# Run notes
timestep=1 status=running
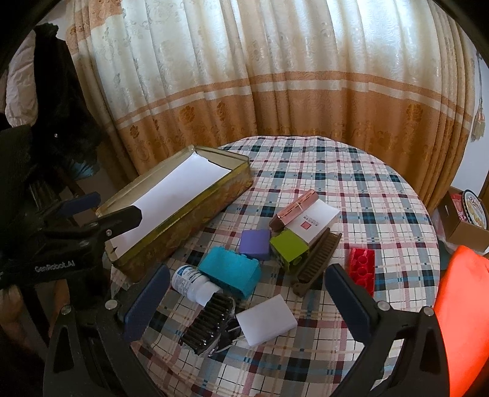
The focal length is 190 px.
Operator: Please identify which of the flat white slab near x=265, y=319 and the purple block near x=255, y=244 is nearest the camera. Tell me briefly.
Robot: Should be the flat white slab.
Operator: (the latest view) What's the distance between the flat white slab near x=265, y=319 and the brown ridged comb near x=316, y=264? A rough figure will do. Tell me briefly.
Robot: 87 mm
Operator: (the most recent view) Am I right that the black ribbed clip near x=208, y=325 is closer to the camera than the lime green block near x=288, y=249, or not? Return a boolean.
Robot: True
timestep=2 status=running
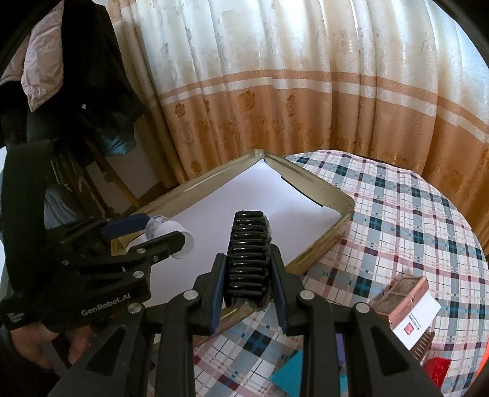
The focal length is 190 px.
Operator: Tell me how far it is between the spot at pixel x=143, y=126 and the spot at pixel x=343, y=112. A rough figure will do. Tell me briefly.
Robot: About 1134 mm.
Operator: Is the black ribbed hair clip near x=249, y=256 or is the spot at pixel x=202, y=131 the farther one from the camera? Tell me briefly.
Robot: The spot at pixel x=202, y=131 is further.
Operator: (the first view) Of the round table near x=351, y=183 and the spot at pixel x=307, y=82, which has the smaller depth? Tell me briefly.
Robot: The nearer one is the round table near x=351, y=183.
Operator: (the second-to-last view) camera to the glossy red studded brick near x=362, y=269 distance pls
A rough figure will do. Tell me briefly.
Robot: Close to 175 mm.
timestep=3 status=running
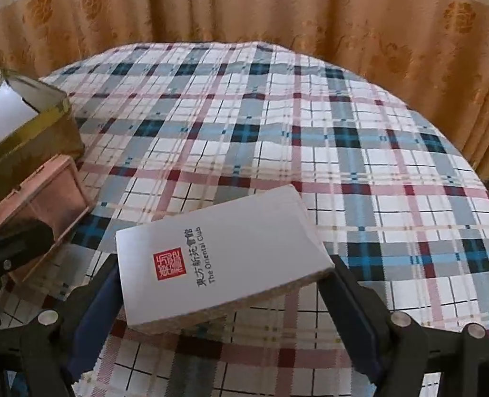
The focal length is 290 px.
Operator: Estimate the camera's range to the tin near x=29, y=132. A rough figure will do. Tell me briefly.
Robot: Close to 153 mm.
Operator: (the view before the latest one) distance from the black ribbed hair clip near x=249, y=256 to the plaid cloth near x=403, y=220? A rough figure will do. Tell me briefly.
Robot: Around 272 mm, point to point.
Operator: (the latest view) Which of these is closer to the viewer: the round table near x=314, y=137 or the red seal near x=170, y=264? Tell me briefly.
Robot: The red seal is closer.
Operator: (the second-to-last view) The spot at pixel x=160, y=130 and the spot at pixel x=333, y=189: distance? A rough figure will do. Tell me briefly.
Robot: Estimated: 1058 mm.
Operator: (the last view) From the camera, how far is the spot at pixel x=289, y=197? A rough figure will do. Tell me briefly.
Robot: Depth: 116 mm.
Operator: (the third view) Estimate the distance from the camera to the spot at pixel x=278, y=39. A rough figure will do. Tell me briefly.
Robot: Estimated at 460 mm.
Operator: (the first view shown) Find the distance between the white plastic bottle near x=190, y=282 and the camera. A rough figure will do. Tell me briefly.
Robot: That's 190 mm.
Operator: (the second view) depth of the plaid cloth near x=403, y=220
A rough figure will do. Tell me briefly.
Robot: I'd say 221 mm.
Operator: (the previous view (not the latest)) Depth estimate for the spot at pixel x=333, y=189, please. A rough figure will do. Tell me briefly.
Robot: 223 mm, roughly.
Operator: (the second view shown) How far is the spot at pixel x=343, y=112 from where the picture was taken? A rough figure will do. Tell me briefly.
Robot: The spot at pixel x=343, y=112 sits about 445 mm away.
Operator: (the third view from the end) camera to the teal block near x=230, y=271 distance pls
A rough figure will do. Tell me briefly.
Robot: Around 199 mm.
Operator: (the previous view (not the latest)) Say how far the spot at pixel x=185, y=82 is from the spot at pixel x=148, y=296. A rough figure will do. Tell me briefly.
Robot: My estimate is 916 mm.
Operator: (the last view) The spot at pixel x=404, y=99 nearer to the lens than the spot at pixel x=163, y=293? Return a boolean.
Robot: False
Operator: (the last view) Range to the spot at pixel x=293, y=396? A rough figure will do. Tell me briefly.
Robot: It's 107 mm away.
